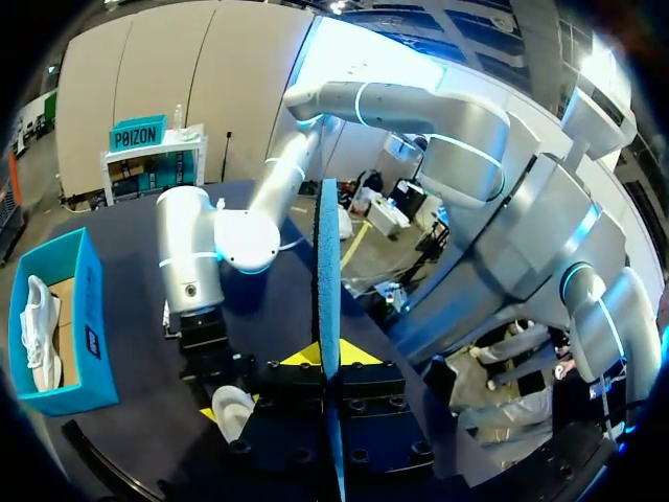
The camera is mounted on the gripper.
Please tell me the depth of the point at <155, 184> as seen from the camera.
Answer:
45in
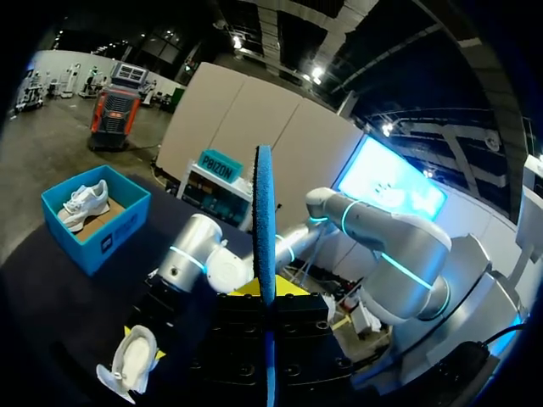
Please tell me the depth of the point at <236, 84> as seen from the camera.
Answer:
73in
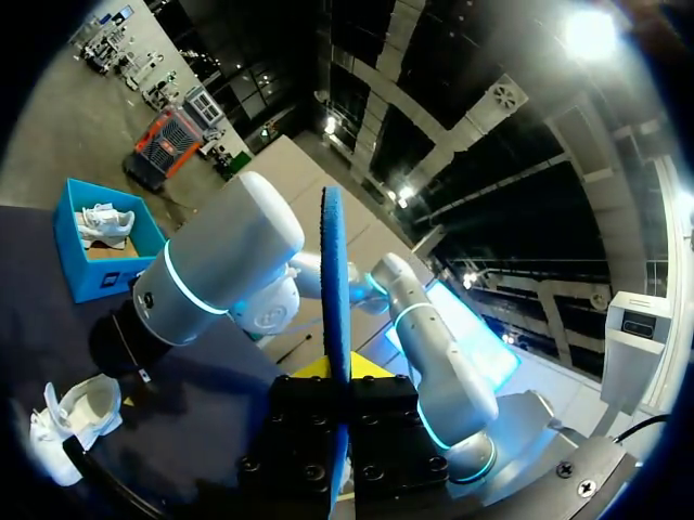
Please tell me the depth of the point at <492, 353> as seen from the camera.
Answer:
55in
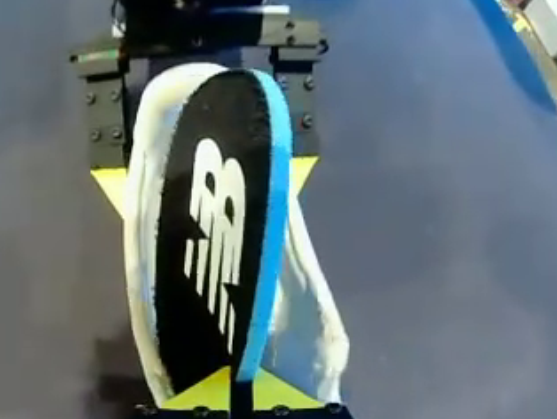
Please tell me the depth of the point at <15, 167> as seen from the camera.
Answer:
9in
